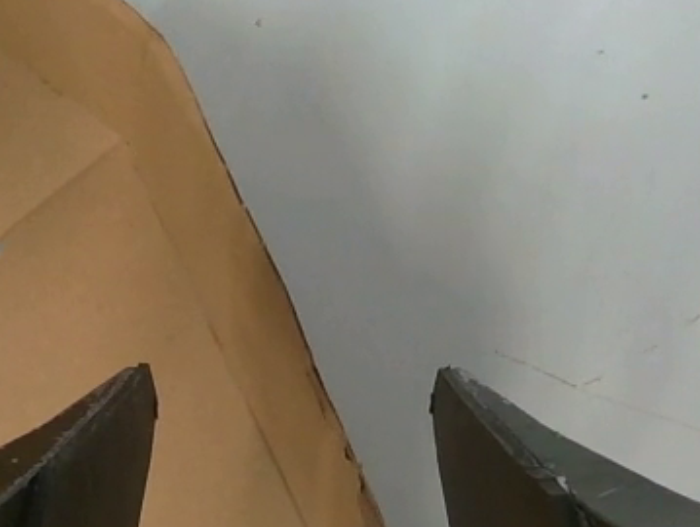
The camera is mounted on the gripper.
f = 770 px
Could you estimate how far the spot at (607, 447) is from the camera? The camera is 25.1 centimetres from the spot at (607, 447).
Please determine how far apart the spot at (155, 516) and the spot at (511, 223) are. That's roughly 15.7 centimetres.
distance the spot at (607, 447) and the spot at (461, 362) 5.3 centimetres
